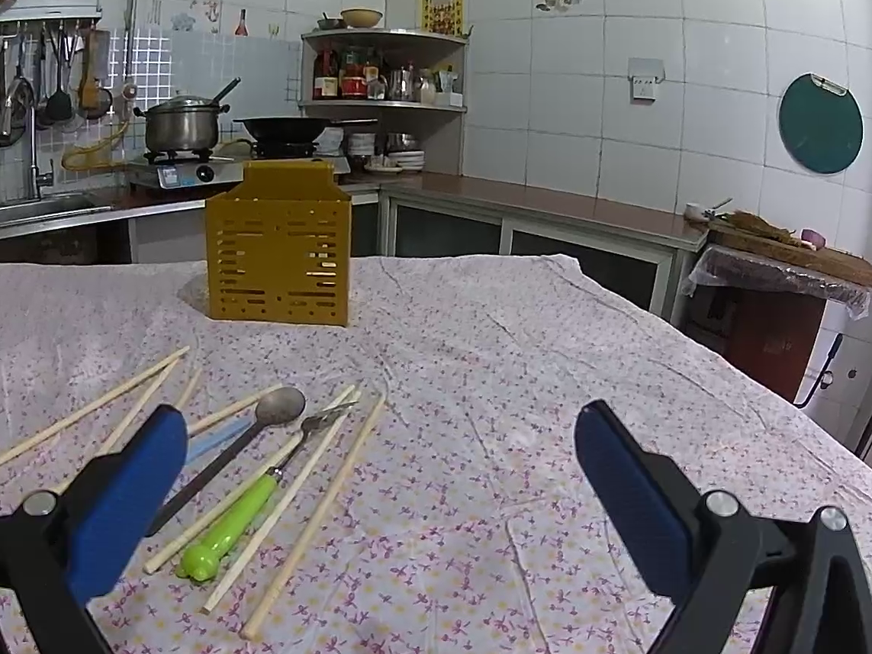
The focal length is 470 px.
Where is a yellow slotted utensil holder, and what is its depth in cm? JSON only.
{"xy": [279, 260], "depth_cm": 46.8}
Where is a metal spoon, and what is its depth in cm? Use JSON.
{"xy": [279, 409], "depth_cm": 32.1}
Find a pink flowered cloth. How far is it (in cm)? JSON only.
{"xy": [529, 377], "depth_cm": 38.1}
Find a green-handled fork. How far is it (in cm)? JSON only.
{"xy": [233, 526], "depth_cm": 20.7}
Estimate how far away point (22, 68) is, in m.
1.116
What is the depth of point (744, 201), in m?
1.245
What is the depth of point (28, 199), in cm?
117.5
